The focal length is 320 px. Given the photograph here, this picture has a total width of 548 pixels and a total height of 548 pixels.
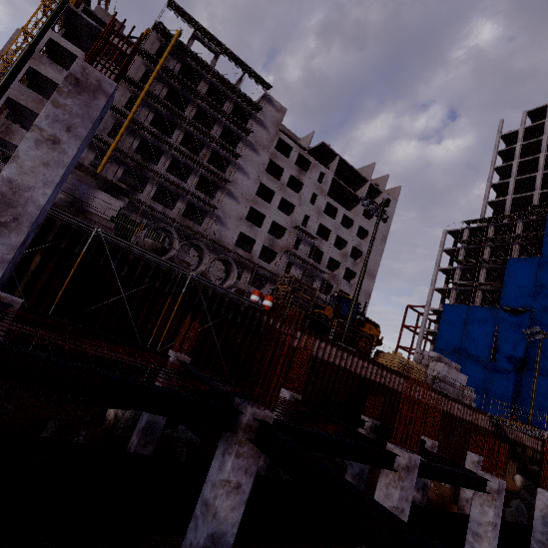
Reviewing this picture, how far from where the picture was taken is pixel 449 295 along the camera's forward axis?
61394 millimetres

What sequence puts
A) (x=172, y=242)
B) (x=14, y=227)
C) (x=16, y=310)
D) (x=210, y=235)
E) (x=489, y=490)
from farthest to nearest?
(x=210, y=235) → (x=172, y=242) → (x=489, y=490) → (x=16, y=310) → (x=14, y=227)

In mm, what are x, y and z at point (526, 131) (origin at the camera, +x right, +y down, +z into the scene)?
(49687, -28358, 64861)

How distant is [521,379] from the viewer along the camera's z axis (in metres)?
43.5

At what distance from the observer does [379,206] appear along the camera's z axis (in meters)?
24.3

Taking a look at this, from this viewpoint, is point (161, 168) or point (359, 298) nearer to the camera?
point (161, 168)

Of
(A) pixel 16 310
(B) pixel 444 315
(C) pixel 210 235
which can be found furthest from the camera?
(B) pixel 444 315

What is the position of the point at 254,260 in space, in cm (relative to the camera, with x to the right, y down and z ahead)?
(-286, -204, 4433)

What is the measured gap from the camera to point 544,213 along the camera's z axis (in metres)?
50.6

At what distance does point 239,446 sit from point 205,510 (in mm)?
1245

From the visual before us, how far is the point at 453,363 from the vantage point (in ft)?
96.9

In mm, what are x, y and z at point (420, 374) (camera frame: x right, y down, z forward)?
(11628, 7965, 26535)

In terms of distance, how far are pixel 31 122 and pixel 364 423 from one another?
145 ft

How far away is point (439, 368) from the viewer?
27596 mm

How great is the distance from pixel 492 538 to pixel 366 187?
5342 centimetres

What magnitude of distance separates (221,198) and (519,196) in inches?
2141

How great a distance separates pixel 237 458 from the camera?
587cm

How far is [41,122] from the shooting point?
13.9 feet

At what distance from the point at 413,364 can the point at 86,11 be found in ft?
175

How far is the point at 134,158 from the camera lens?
34261 millimetres

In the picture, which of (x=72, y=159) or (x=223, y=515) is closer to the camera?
(x=72, y=159)

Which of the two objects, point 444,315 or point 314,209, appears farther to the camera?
point 444,315

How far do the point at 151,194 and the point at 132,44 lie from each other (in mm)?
21204
